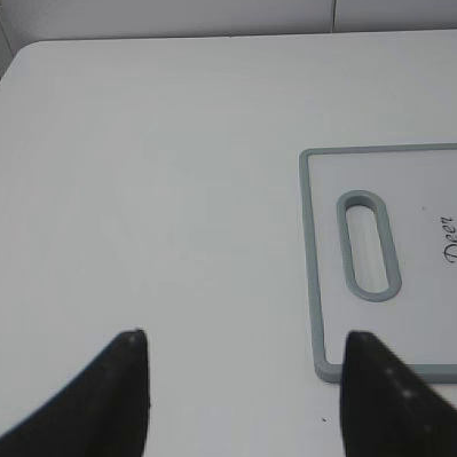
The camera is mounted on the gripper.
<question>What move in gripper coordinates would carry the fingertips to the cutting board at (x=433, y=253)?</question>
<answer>Right 14.9 cm / down 10.1 cm / forward 29.8 cm</answer>
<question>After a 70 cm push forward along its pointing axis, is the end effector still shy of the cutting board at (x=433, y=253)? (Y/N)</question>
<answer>N</answer>
